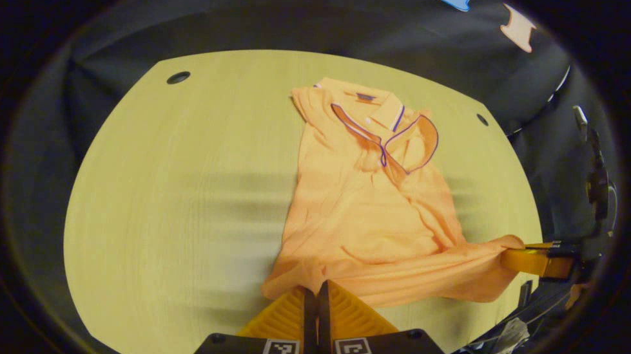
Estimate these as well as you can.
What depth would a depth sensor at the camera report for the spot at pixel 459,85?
About 55.7 centimeters.

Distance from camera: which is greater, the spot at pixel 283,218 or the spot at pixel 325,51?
The spot at pixel 325,51.

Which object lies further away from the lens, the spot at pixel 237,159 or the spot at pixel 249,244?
The spot at pixel 237,159.

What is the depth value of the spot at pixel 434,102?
About 47.0 centimeters.

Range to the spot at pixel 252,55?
About 43.6 centimeters.

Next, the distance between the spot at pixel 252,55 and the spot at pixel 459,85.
About 70.9 centimeters.

